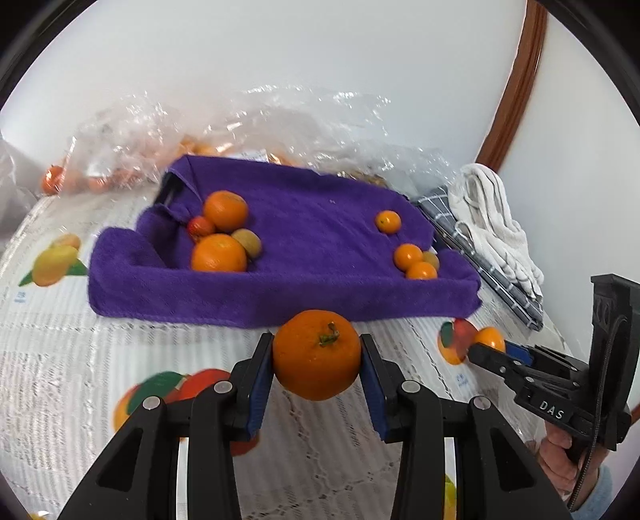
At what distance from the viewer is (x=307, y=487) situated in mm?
94

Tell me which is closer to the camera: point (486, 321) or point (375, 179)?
point (486, 321)

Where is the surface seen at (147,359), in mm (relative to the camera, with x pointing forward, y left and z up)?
(114, 99, -48)

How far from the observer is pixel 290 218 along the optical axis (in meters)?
0.261

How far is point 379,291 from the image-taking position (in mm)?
178

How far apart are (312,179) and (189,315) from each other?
0.799ft

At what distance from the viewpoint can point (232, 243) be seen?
0.528 feet

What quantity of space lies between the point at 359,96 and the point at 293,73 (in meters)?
0.114

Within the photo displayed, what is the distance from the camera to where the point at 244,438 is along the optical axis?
0.208 feet

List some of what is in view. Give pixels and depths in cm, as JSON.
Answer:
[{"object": "orange", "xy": [317, 354], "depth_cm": 9.5}, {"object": "plastic bags", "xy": [256, 132], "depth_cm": 29.0}]

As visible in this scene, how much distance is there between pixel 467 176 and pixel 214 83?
0.487 meters

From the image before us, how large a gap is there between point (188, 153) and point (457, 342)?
0.374 m

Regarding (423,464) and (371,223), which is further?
(371,223)

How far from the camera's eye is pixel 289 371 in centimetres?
9.6

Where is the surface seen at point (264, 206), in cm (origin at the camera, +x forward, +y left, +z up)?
(26.5, 5.8, 8.0)

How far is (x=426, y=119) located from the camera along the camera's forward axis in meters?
0.424

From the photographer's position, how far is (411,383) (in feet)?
0.252

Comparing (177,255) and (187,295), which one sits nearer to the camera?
(187,295)
